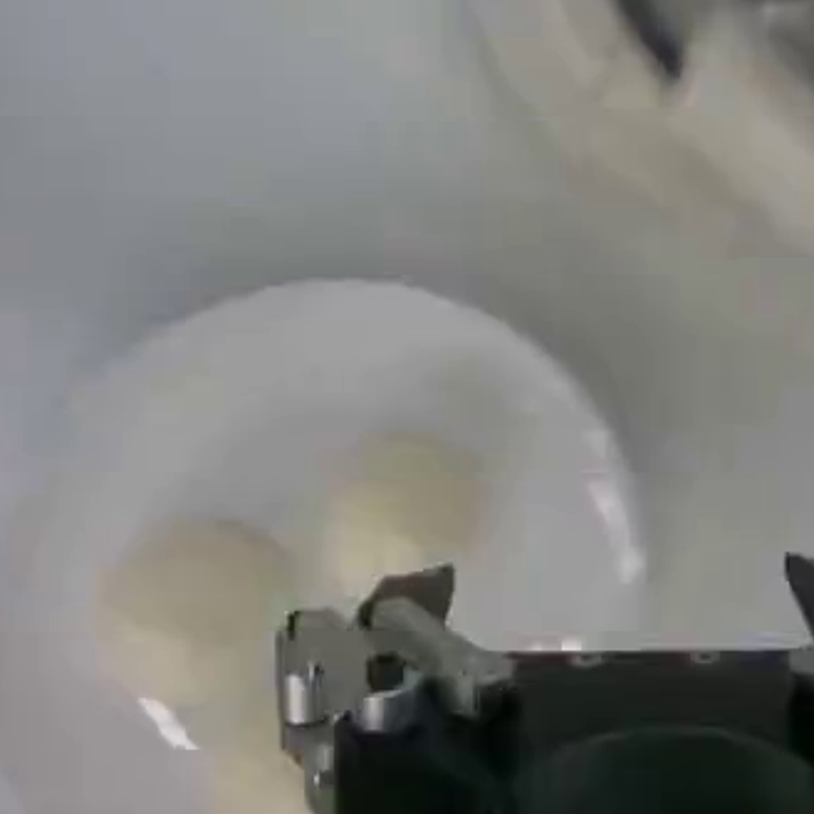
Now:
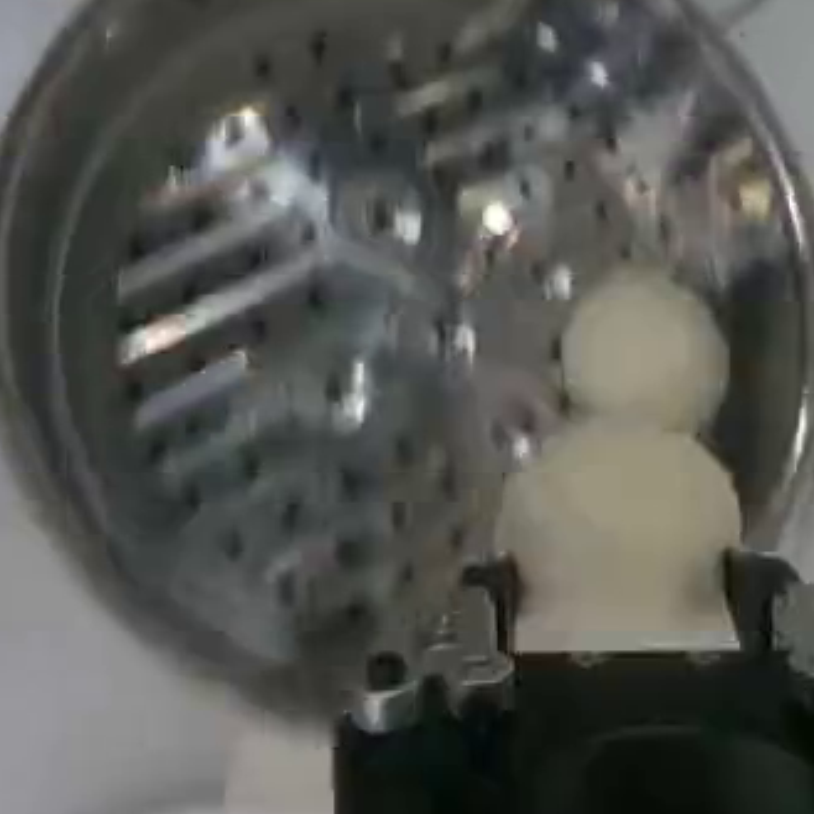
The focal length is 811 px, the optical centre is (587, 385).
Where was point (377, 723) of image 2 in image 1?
on the gripper
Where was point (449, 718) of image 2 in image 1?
on the gripper
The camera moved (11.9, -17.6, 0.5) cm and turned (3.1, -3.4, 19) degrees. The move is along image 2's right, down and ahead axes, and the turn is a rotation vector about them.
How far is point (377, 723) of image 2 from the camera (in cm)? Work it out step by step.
In image 1: it moves with the camera, so can't triangulate
Depth ~ 12.2 cm
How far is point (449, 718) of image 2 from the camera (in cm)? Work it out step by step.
In image 1: it moves with the camera, so can't triangulate
Depth ~ 12.5 cm
